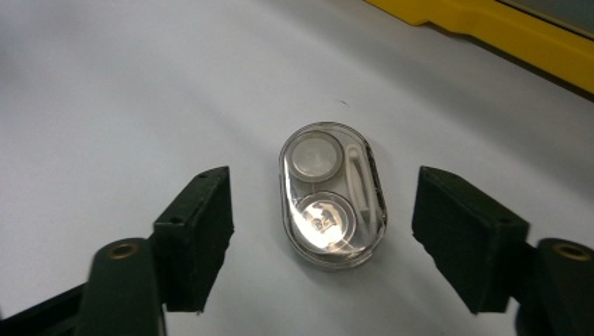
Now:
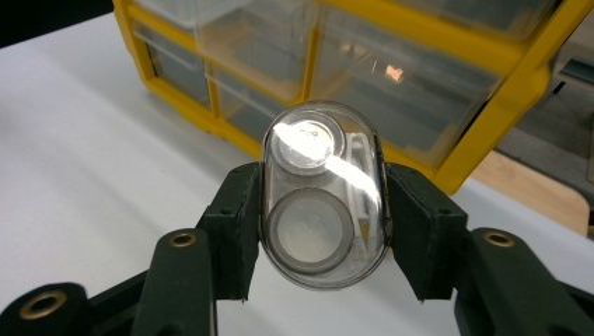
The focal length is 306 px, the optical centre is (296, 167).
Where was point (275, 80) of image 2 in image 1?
out of view
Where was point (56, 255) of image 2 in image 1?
hidden
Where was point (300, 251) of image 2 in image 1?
moved
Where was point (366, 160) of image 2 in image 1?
moved
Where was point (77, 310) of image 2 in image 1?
on the gripper
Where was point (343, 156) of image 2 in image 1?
moved
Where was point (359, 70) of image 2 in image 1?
out of view
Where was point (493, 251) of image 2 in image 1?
on the gripper
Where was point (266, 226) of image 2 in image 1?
on the gripper
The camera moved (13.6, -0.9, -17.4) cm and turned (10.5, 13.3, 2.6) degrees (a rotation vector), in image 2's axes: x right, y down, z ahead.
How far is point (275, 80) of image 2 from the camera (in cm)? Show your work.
In image 1: out of view, so can't triangulate
Depth ≈ 25.7 cm
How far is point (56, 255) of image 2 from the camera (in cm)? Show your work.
In image 1: hidden, so can't triangulate
Depth ≈ 27.3 cm
